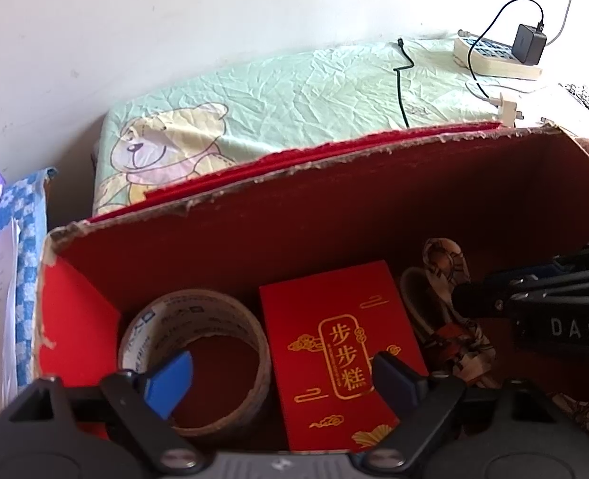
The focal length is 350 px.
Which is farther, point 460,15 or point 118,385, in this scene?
point 460,15

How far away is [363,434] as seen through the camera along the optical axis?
150mm

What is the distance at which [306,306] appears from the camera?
19.4cm

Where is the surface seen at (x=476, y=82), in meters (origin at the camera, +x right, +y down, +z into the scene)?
(0.273, -0.242, 0.444)

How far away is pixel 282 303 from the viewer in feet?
0.640

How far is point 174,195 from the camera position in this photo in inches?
5.43

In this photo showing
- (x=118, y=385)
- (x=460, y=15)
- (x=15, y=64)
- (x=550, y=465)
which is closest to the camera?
(x=550, y=465)

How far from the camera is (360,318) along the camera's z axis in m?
0.188

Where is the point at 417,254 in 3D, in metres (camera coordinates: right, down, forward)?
(0.082, 0.009, 0.226)

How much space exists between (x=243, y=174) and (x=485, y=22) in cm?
72.2

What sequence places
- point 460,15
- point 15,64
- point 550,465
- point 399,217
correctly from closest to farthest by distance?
point 550,465
point 399,217
point 15,64
point 460,15

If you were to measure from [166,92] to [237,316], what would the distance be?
15.72 inches

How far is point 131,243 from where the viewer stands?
145mm

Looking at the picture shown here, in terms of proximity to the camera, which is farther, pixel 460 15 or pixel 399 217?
pixel 460 15

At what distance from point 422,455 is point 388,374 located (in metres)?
0.058

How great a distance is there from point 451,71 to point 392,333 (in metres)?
0.468

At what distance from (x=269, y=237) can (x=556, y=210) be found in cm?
18.7

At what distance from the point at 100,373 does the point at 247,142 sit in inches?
10.82

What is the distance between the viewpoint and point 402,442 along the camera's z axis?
6.2 cm

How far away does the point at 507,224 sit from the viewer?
9.17 inches

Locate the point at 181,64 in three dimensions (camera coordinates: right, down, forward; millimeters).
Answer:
(-163, -261, 454)

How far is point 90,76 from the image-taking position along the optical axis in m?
0.405

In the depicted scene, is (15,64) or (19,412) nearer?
(19,412)
